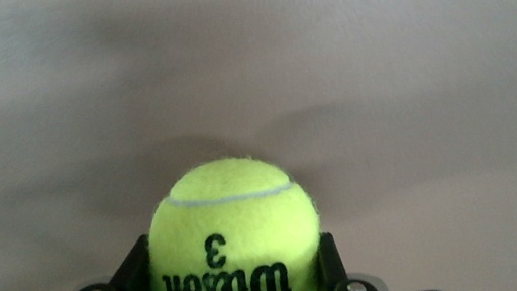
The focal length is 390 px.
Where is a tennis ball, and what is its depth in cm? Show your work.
Position in the image: (235, 228)
Endpoints: (150, 254), (315, 254)
Apparent span = 315 - 150 = 165 px
Real span ≈ 5.7 cm
Distance = focal length · real span / apparent span = 390 · 5.7 / 165 = 13.5 cm
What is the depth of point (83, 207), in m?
0.21
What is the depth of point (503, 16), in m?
0.19
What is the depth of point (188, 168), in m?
0.20
